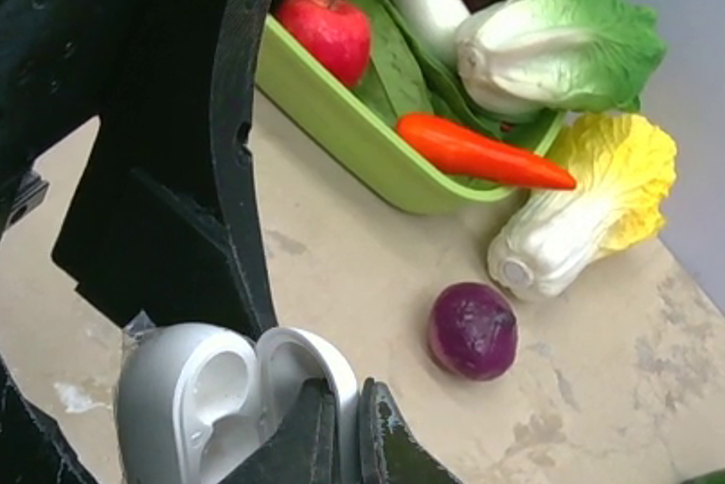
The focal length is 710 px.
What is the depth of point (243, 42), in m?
0.130
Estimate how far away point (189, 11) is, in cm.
11.9
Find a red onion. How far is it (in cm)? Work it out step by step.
Location: (474, 339)
Opposite edges: (473, 283), (473, 380)
Apparent size = 380 - 283 = 97 px
Actual size: about 7.3 cm
Distance = focal length * actual size / apparent size = 710 * 7.3 / 97 = 53.4 cm
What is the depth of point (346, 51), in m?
0.505
